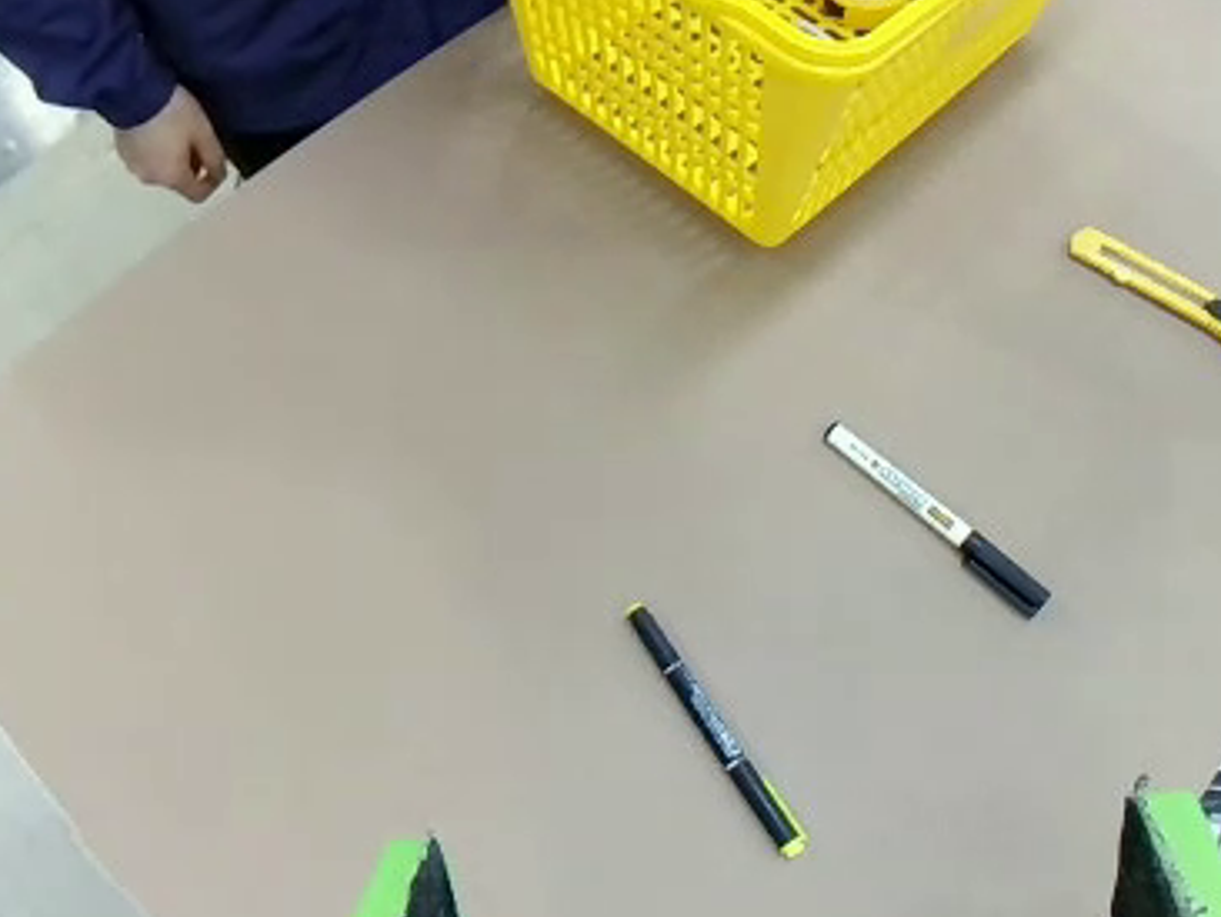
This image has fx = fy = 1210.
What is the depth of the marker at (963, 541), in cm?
59.6
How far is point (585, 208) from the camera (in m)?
0.65
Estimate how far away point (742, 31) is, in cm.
47.4
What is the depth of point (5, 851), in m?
1.25
